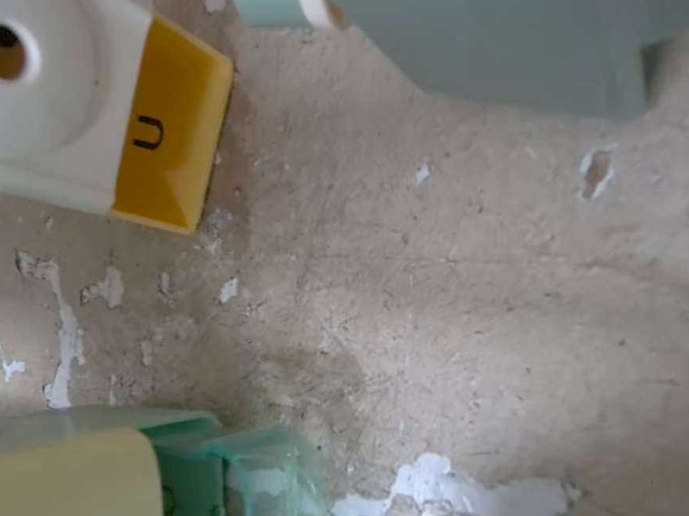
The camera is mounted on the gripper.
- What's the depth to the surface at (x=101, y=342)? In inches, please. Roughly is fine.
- 7 in
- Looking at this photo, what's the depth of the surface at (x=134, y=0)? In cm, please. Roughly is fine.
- 13 cm
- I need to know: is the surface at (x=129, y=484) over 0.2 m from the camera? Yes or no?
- no
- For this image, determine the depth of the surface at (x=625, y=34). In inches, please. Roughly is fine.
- 3 in
